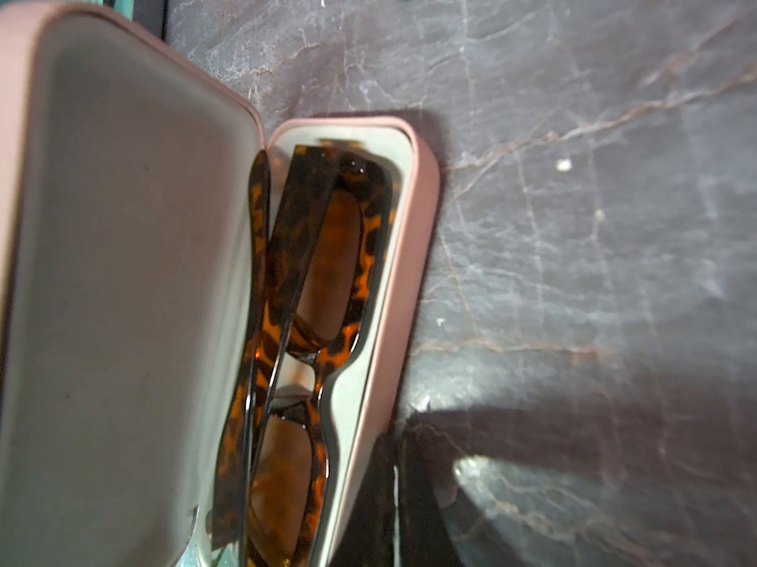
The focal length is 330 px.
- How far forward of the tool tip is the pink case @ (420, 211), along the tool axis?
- 2.7cm
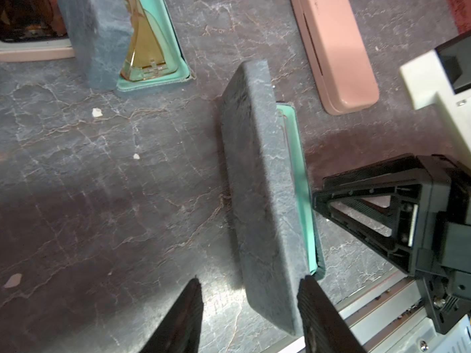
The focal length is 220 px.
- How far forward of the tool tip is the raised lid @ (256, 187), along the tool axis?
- 5.9cm
